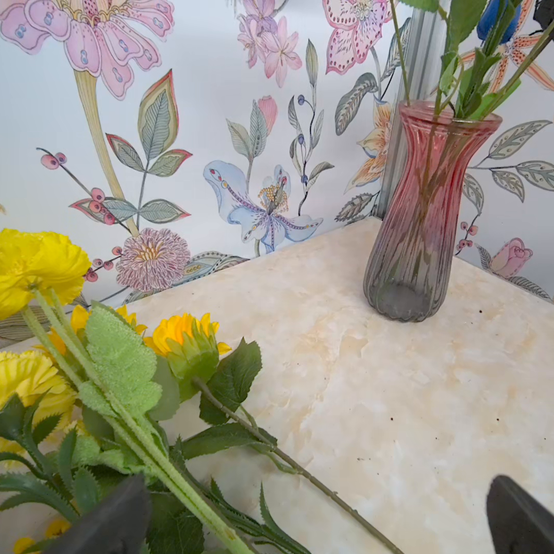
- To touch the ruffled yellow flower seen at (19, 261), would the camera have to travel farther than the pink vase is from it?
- No
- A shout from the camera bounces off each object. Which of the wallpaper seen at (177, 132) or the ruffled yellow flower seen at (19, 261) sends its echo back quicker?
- The ruffled yellow flower
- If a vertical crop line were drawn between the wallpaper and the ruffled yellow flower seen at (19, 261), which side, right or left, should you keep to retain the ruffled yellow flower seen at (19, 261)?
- Left
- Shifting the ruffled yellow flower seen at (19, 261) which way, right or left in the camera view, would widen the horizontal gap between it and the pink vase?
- Left
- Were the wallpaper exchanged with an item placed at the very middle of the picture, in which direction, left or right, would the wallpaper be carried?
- Right
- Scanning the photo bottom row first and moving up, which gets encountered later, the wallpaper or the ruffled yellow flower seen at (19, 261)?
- The wallpaper
